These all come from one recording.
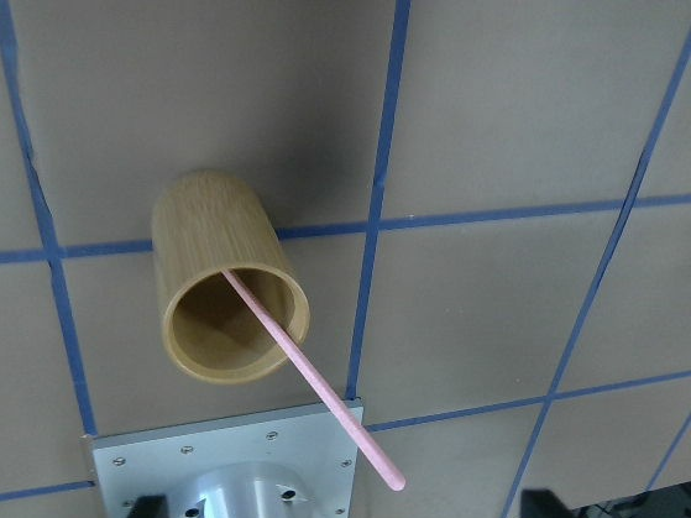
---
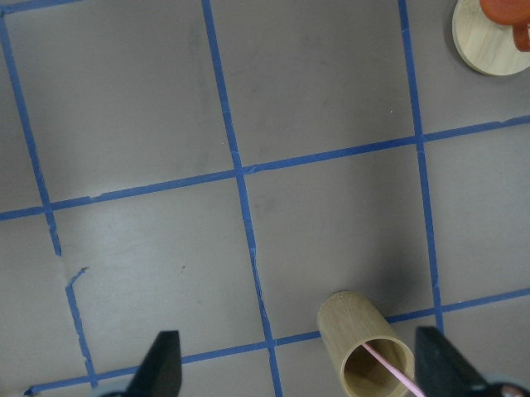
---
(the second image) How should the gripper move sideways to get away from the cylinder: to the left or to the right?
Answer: left
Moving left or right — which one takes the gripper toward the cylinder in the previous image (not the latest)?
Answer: left
